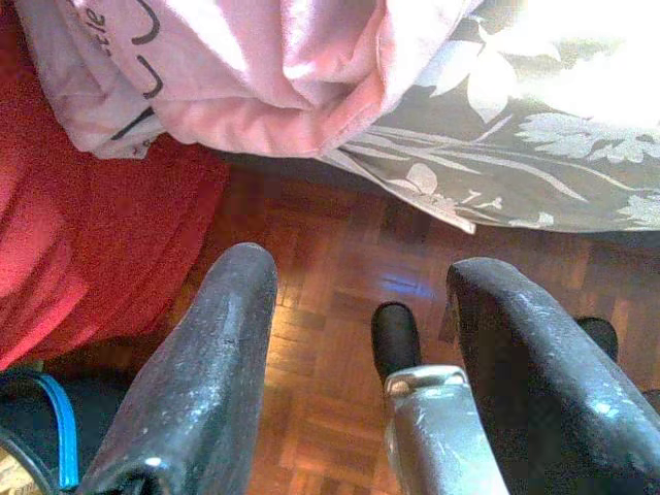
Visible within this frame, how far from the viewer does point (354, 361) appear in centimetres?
65.6

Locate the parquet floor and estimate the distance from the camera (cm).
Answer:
(320, 341), 66.2 cm

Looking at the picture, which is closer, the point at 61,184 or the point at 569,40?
the point at 569,40

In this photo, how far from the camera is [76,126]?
332 millimetres

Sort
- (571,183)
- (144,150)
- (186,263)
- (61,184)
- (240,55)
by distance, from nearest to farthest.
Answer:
(240,55) → (571,183) → (61,184) → (144,150) → (186,263)

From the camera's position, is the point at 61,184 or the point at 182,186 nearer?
the point at 61,184

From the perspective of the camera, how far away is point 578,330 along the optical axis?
6.5cm

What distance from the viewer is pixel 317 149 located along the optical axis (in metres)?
0.230

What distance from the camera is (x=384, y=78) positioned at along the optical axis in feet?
0.592

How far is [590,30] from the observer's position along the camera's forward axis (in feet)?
0.702

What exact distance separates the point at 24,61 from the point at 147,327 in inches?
16.34

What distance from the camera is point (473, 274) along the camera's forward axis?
9.0cm

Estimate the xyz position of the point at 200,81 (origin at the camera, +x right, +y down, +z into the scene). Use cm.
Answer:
(-7.8, -9.6, 24.1)

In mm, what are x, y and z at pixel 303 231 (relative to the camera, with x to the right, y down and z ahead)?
(-49, -24, 671)

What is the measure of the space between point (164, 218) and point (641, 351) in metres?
0.714

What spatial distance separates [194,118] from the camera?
26.7 centimetres

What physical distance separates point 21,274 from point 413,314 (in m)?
0.501

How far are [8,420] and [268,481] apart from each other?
0.397m
